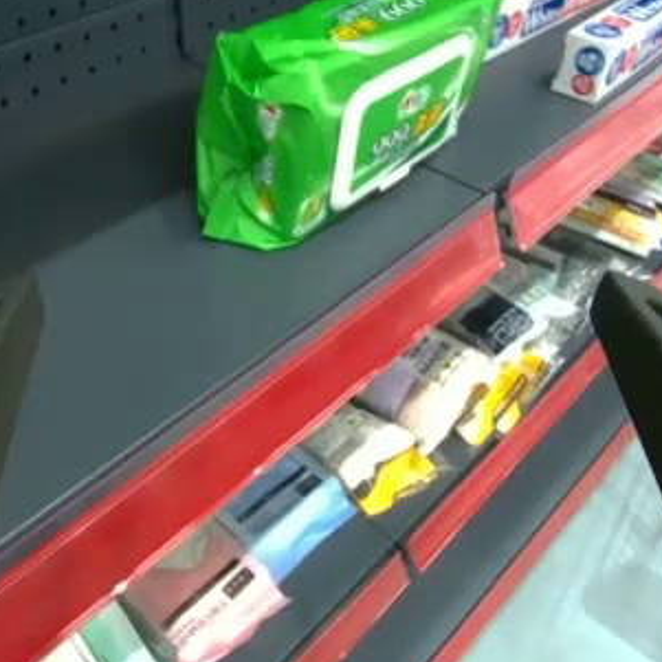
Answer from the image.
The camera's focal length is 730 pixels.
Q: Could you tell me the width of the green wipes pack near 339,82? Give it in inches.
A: It's about 4.2 in across.
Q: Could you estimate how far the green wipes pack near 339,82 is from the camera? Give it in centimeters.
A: Its depth is about 34.6 cm.
